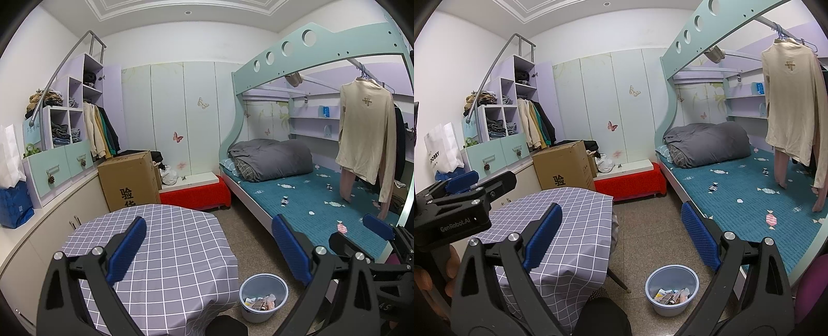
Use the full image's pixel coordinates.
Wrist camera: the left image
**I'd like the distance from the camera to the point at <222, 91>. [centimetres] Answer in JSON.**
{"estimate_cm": 180.7}

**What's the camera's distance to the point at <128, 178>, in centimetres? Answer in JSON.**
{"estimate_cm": 116.7}

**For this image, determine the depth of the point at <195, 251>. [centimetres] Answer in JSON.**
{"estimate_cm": 38.6}

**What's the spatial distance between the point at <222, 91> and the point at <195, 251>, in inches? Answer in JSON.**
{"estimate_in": 74.4}

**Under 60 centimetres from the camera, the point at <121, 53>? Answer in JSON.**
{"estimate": false}

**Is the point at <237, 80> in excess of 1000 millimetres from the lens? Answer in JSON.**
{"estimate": true}

